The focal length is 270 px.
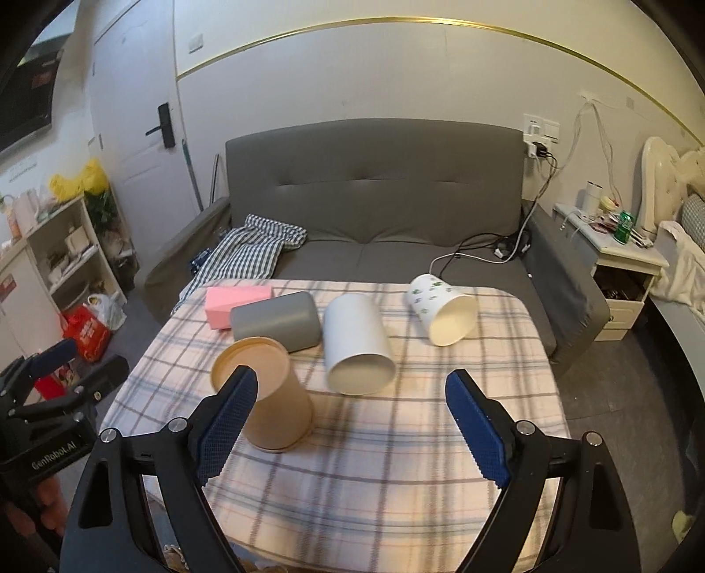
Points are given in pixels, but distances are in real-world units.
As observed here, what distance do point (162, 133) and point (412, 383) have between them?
1.54 metres

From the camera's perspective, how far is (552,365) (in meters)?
0.57

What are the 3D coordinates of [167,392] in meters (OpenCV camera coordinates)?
(-0.245, 0.128, 0.282)

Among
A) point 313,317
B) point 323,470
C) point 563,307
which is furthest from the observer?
point 563,307

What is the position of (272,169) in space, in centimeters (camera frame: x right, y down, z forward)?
(-30.5, -48.3, 92.9)

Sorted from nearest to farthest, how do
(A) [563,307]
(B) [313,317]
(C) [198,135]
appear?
1. (B) [313,317]
2. (A) [563,307]
3. (C) [198,135]

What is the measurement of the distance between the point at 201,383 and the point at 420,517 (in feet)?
0.96

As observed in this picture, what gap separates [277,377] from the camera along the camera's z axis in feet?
0.70

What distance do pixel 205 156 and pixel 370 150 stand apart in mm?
801

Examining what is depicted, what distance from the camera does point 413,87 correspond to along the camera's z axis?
73.9cm

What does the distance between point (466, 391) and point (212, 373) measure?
20.2 centimetres

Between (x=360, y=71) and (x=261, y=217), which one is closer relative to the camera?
(x=360, y=71)

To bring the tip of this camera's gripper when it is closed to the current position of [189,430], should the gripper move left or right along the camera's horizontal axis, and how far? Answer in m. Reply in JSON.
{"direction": "left", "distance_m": 0.051}

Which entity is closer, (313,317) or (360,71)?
(313,317)

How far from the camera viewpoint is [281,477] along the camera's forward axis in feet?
0.68

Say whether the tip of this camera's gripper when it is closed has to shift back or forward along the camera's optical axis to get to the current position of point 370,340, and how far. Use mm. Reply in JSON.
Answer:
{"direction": "forward", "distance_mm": 128}

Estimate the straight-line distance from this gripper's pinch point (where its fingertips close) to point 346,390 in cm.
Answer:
16.4

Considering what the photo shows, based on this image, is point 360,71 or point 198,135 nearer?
point 360,71

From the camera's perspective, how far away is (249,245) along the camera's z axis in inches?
35.35

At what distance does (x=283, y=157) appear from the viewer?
0.90 metres

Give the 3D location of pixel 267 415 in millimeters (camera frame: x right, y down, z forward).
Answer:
(-69, 98, 199)

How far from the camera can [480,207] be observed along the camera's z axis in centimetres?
83.9

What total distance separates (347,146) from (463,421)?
0.94 metres

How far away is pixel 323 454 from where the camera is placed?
0.749 ft

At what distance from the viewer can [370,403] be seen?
0.27 meters

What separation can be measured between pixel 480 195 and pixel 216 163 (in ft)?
3.70

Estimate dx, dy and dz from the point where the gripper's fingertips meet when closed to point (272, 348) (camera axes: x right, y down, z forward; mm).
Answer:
(-74, 11, 108)
